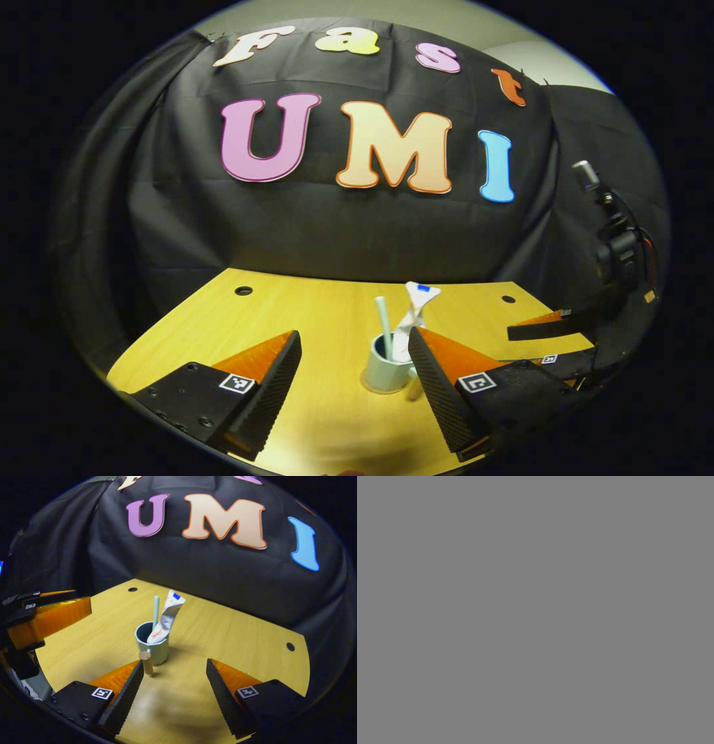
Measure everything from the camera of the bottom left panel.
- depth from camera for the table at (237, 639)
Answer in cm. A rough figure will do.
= 36
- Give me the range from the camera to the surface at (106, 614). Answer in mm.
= 447
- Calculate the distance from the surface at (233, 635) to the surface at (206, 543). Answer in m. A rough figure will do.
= 0.40
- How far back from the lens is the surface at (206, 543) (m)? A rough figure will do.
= 0.41
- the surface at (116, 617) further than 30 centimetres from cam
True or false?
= True
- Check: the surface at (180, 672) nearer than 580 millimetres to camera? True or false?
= True
